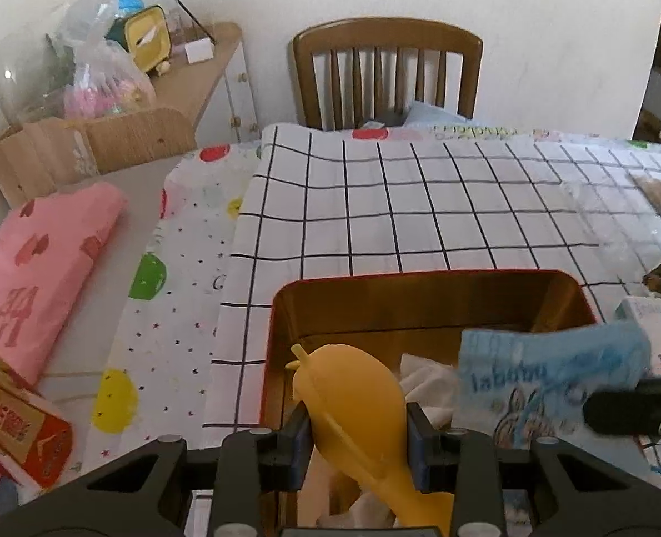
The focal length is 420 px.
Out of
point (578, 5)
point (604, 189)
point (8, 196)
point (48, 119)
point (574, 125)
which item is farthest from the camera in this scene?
point (574, 125)

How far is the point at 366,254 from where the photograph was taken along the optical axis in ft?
1.086

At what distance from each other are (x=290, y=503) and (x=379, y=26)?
3.209ft

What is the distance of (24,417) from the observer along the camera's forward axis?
18.9 cm

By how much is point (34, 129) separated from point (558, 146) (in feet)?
2.195

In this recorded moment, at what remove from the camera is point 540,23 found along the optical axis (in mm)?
906

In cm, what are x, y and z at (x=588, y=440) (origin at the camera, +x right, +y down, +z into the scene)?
(10.1, 6.6, 13.0)

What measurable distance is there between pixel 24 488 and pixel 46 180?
423 mm

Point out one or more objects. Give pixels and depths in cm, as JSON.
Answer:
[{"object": "checked tablecloth", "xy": [446, 204], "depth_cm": 36.9}, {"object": "yellow soft toy", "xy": [357, 392], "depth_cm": 13.6}, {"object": "wooden chair", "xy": [388, 36], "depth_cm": 87.7}]

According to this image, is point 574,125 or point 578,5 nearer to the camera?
point 578,5

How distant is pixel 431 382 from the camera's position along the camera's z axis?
20.4 cm

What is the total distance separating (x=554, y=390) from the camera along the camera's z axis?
140 mm

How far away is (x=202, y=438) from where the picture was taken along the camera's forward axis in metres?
0.231

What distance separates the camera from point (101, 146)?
1.543 feet

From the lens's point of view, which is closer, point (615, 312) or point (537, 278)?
point (537, 278)

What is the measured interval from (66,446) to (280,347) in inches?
6.81

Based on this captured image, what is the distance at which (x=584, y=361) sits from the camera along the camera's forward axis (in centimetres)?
13.1

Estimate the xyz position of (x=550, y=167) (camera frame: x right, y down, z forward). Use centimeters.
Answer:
(24.0, -11.7, 40.7)
